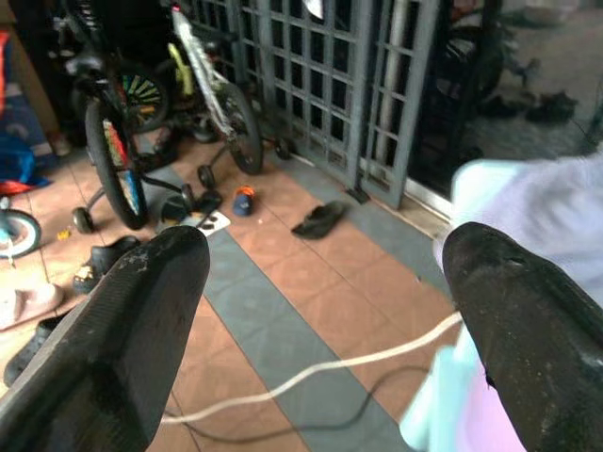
In camera coordinates, the metal grille gate at <330, 75> has a depth of 1.3 m.
Straight-line distance, the metal grille gate at <330, 75> to point <307, 319>: 0.8 m.
In the depth comparison of point <161, 247> and point <432, 219>, the closer one is point <161, 247>.
From the lens, point <400, 238> is about 1.3 m away.
Straight-line distance, point <432, 219> to point <545, 317>: 1.3 m.
The direct distance between point <324, 37> and point <161, 247> works out to 1.4 m.
